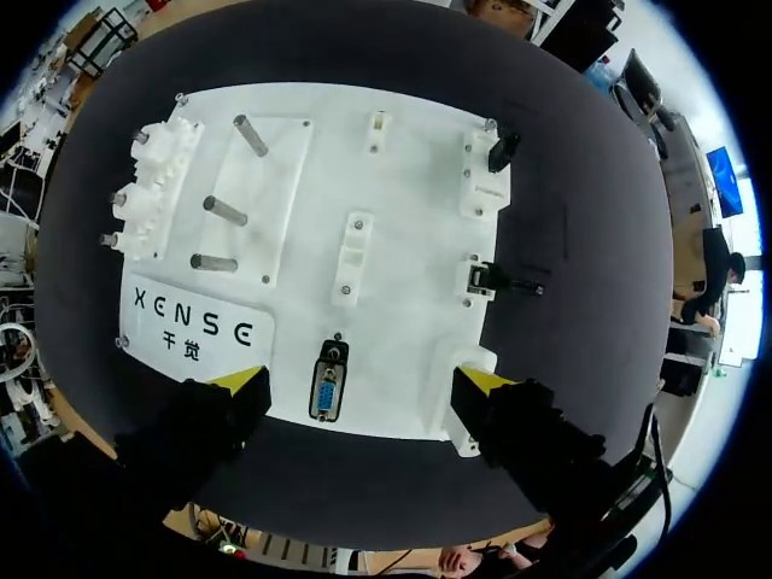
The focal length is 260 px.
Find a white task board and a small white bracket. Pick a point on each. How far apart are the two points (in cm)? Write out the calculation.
White task board: pixel (328, 171), depth ≈ 15.8 cm
Small white bracket: pixel (357, 229), depth ≈ 15.7 cm
Gap in the image plane ≈ 4.6 cm
Depth gap = 15.8 − 15.7 = 0.1 cm
Straight-line distance = √(gap in the image plane² + depth gap²) = √(4.6² + 0.1²) = 4.6 cm
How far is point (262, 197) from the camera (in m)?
0.15
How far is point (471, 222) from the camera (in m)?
0.16
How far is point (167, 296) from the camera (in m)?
0.15
